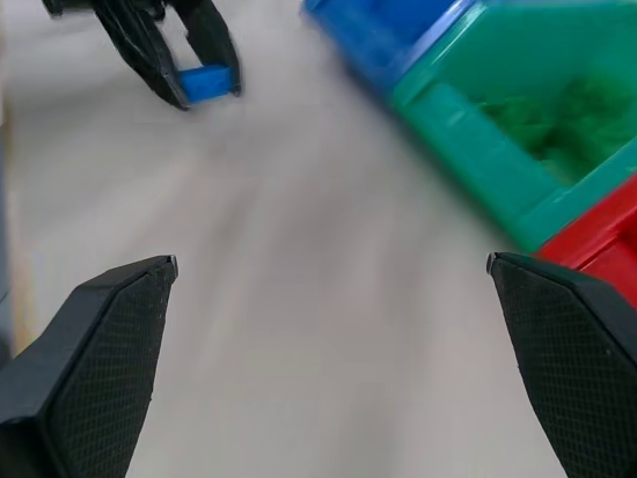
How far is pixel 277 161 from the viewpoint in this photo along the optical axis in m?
0.255

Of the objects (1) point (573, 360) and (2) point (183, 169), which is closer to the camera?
(1) point (573, 360)

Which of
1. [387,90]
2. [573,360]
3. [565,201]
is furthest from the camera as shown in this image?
[387,90]

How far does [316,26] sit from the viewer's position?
30.2 cm

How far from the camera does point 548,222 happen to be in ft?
0.625

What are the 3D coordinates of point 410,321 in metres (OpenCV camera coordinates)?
(0.039, 0.035, 0.195)

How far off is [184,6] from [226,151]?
0.092m

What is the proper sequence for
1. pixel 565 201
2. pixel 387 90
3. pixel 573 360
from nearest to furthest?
pixel 573 360 → pixel 565 201 → pixel 387 90

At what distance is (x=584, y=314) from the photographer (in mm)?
70

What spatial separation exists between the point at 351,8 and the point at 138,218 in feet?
0.598

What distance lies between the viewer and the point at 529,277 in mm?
86

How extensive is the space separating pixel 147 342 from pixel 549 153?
0.249 m

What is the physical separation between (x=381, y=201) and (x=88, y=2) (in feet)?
0.635

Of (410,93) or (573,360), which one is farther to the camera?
(410,93)

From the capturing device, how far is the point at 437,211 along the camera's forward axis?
0.793ft

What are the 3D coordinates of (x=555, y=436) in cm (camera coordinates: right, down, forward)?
(4.0, 3.4, 7.8)

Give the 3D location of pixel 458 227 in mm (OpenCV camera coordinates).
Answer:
(72, -6, 235)

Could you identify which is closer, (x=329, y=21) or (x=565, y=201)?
(x=565, y=201)

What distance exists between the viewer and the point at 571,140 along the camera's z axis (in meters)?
0.259

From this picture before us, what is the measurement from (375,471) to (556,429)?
90mm

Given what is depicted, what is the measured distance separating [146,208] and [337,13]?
0.174 m

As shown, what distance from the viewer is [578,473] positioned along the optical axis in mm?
71

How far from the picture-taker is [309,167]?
0.255m
